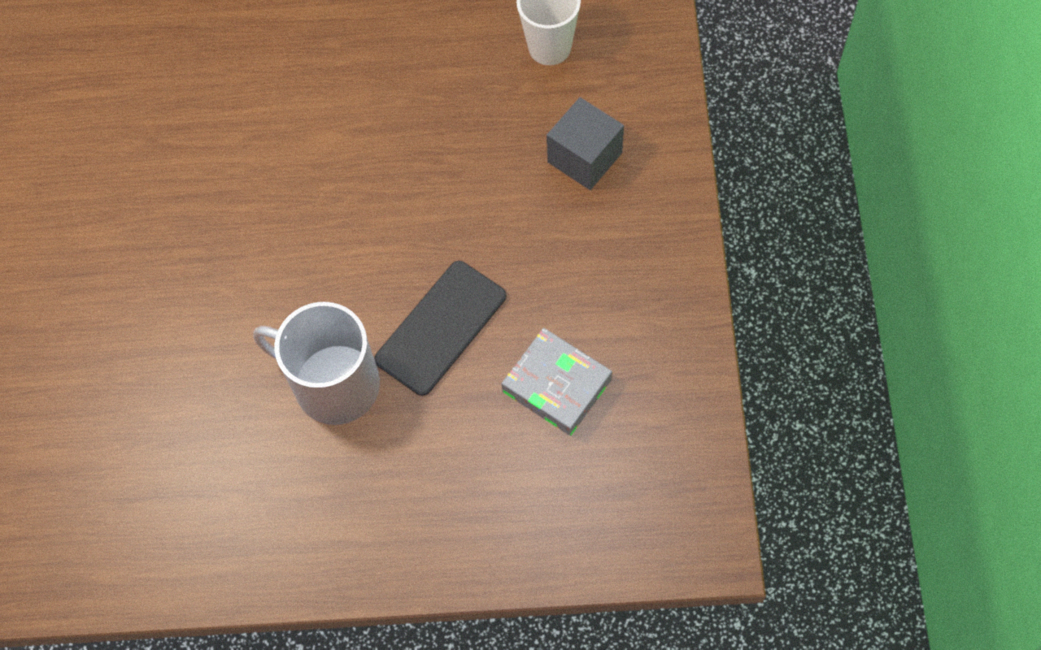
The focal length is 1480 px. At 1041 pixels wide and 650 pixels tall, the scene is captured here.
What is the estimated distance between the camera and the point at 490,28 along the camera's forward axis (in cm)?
164.9

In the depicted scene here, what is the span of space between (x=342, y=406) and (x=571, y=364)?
228 millimetres

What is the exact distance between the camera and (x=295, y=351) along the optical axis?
1.453 m

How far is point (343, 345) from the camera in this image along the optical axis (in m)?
1.496

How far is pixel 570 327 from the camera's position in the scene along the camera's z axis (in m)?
1.502

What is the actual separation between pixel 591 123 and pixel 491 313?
225 mm

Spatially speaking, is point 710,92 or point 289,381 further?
point 710,92

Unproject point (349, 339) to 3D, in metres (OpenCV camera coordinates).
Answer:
(-0.171, 0.014, 1.474)

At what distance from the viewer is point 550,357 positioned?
1.463 m

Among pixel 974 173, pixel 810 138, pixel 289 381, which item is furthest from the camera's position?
pixel 810 138

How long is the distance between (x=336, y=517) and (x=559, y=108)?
50.8cm

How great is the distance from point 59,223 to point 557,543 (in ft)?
2.079

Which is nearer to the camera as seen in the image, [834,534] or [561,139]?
[561,139]

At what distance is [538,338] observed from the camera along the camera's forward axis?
4.826 feet

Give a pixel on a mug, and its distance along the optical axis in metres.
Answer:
(324, 358), 1.493 metres

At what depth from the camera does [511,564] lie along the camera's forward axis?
1.407m

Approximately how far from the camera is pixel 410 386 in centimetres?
147.4

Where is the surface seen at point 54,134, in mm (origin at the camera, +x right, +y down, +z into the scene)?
(-509, -209, 1614)

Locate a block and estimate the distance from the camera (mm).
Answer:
(585, 143), 1521 mm
